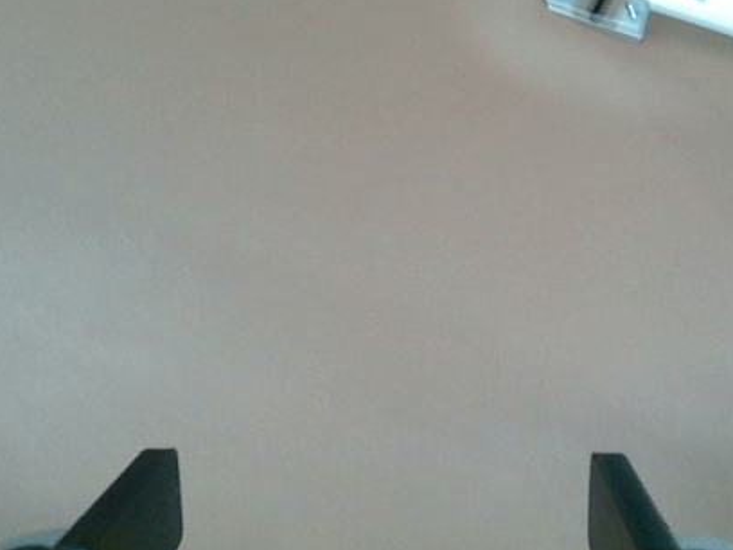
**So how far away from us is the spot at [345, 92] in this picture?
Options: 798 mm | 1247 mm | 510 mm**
510 mm

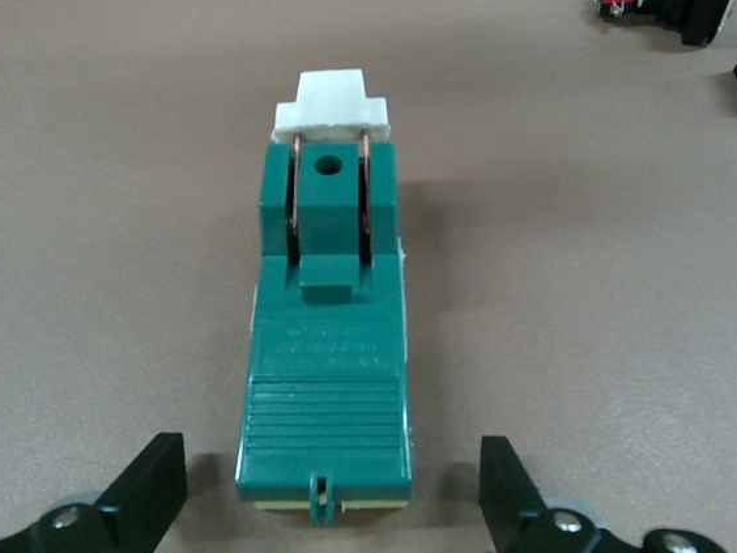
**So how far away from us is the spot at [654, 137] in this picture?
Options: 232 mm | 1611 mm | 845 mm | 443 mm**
232 mm

